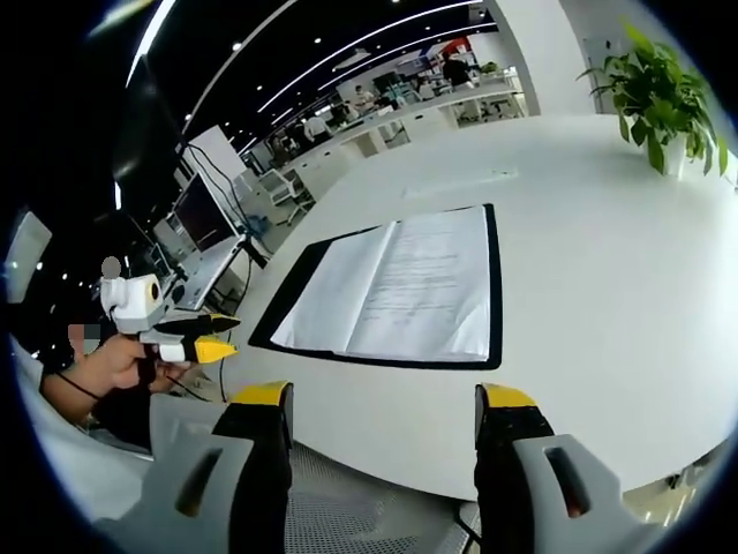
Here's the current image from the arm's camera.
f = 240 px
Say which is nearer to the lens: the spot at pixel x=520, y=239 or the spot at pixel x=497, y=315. The spot at pixel x=497, y=315.
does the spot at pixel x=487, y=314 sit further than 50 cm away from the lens No.
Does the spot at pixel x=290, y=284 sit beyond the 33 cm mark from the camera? Yes.
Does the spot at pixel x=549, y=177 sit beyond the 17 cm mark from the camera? Yes.
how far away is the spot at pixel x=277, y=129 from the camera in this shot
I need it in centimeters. 415.2 cm.
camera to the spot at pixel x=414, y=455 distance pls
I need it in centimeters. 19.5 cm.
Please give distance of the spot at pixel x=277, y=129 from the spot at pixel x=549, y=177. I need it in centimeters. 547.3 cm.
